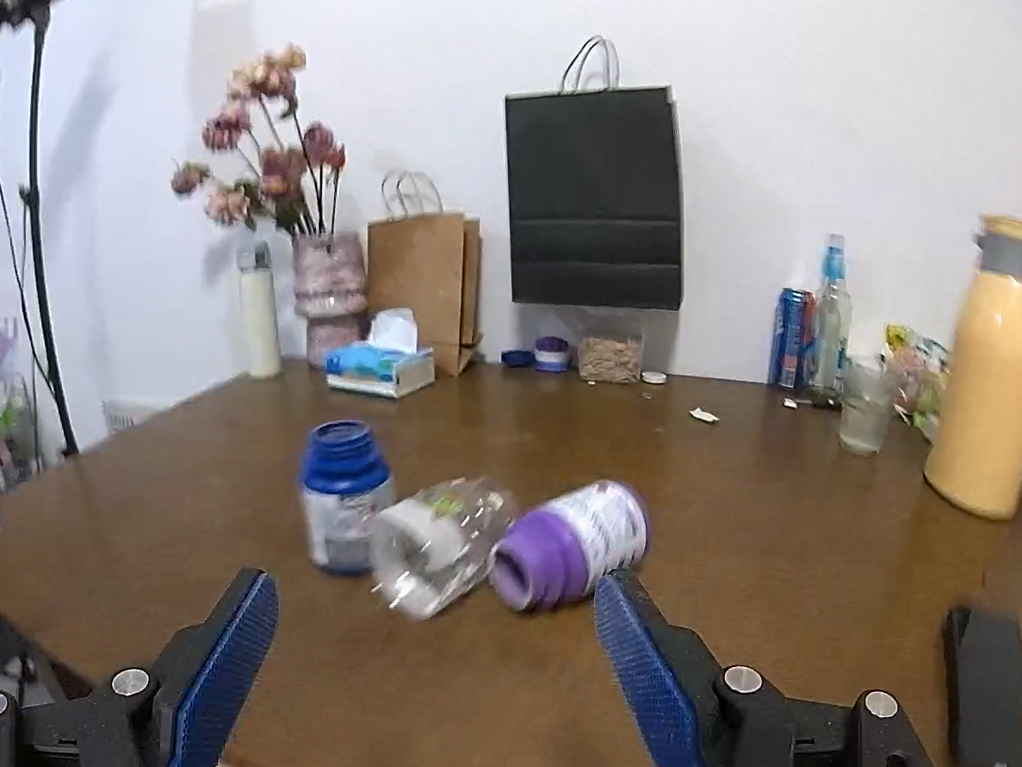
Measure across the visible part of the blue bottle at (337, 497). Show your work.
Physical size ≈ 6.3 cm
Opposite edges: (302, 501), (393, 493)
Size in pixels = √((393 − 302)² + (501 − 493)²) = 91 px
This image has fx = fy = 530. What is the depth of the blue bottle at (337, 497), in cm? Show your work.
Distance from the camera = focal length × physical size ÷ size in pixels = 530 × 6.3 ÷ 91 = 36.7 cm
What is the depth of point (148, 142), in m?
1.035
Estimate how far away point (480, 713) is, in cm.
24.7
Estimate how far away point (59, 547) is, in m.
0.393
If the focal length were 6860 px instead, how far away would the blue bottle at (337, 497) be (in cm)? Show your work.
Distance from the camera = focal length × physical size ÷ size in pixels = 6860 × 6.3 ÷ 91 = 474.9 cm
